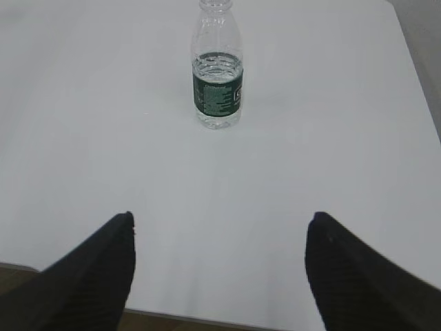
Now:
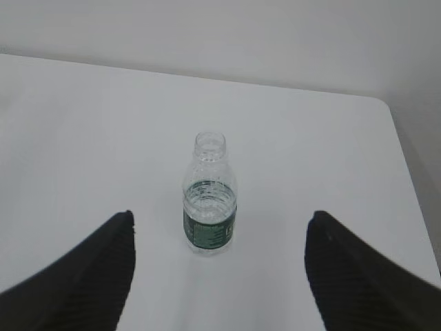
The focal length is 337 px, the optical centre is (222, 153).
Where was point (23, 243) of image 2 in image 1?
[45, 122]
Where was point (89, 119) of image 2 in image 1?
[97, 23]
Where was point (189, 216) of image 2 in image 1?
[198, 77]
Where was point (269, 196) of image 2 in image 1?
[275, 82]
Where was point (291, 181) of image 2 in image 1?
[296, 69]
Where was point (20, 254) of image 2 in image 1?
[43, 130]
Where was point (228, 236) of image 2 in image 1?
[236, 103]
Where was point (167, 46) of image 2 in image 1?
out of view
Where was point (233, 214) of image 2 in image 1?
[239, 77]
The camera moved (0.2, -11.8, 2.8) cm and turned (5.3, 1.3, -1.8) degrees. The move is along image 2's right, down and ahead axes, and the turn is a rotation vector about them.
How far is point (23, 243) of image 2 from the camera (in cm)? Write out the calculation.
Same point in image 1: (45, 122)
Lens distortion: small
Corrected for the turn = (45, 122) rotated by (-5.3, -1.3, 1.8) degrees = (37, 147)
Disparity in y = 147 − 243 = -96 px
Pixels from centre = 147 − 153 = -6 px
Depth = (focal length × move down − pixels from centre × move ahead) ÷ disparity = (337 × (-11.8) − (-6) × 2.8) ÷ (-96) = (-3976.6 − (-16.8)) ÷ (-96) = -3959.8 ÷ (-96) = 41.2 cm
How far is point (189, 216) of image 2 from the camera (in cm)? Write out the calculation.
Same point in image 1: (198, 77)
Lens distortion: small
Corrected for the turn = (198, 77) rotated by (-5.3, -1.3, 1.8) degrees = (193, 108)
Disparity in y = 108 − 216 = -108 px
Pixels from centre = 108 − 153 = -45 px
Depth = (focal length × move down − pixels from centre × move ahead) ÷ disparity = (337 × (-11.8) − (-45) × 2.8) ÷ (-108) = (-3976.6 − (-126)) ÷ (-108) = -3850.6 ÷ (-108) = 35.7 cm
